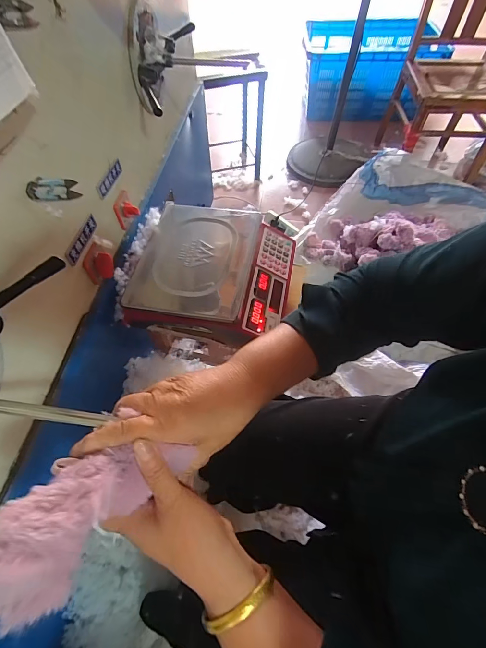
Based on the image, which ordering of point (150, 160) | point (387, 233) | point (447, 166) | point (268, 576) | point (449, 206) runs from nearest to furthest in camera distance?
point (268, 576) → point (150, 160) → point (387, 233) → point (449, 206) → point (447, 166)

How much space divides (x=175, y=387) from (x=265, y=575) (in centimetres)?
17.1

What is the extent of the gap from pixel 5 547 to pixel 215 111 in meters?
2.295

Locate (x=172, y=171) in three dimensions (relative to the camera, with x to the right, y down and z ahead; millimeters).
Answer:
(-329, -712, 1540)

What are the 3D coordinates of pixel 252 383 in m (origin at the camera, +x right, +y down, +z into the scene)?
(0.009, 0.054, 0.300)

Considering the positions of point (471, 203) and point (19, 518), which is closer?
point (19, 518)

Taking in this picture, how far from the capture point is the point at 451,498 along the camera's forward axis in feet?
0.707

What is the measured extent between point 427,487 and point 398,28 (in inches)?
106.50

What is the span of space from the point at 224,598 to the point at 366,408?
1.046ft

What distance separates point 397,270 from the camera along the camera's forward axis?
35.3cm

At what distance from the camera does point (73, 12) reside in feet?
1.622

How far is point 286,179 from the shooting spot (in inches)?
66.21

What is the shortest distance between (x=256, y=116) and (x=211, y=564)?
171.6cm

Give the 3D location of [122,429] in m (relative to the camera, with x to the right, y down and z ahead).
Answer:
(-0.097, 0.084, 0.264)

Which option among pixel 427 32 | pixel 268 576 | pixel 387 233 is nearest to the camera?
pixel 268 576

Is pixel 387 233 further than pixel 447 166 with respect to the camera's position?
No

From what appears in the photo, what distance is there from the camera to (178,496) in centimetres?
26.2

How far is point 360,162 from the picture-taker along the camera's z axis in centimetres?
170.4

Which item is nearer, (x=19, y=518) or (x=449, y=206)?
(x=19, y=518)

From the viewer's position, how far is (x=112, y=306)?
0.648 metres

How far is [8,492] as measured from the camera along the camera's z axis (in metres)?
0.439

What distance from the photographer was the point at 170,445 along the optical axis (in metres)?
0.276

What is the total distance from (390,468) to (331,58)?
2.148 m
